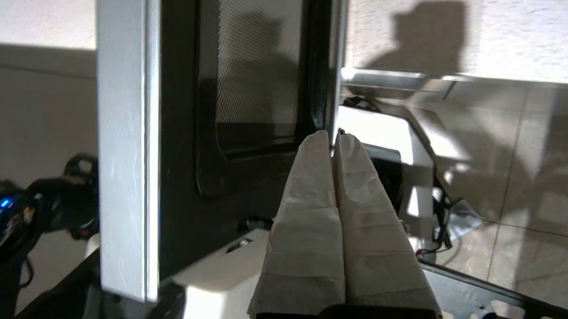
Input: What's the depth of the spot at pixel x=462, y=70 in this frame? Measure in mm.
Output: 336 mm
Input: What is the distance between the camera and the spot at pixel x=418, y=45? Measure in mm.
Output: 348 mm
Input: Tell me the distance from the viewpoint to the spot at pixel x=524, y=311. Measure in mm.
Output: 350 mm
